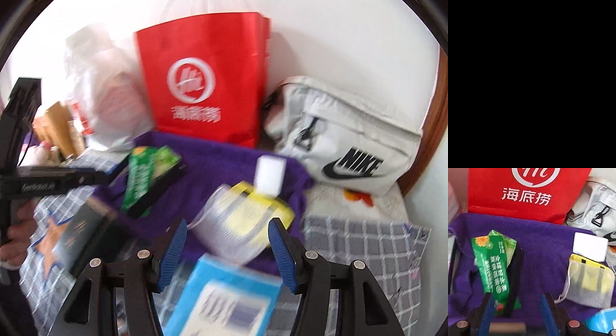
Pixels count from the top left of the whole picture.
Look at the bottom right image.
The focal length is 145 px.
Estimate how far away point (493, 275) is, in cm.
22.1
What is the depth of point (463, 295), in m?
0.202
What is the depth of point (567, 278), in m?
0.261
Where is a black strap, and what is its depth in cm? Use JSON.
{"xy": [515, 282], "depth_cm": 24.1}
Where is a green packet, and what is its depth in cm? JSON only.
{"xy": [492, 266], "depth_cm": 22.1}
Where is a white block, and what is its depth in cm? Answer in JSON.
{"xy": [591, 246], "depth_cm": 28.1}
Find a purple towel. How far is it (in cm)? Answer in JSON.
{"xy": [539, 247], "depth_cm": 30.7}
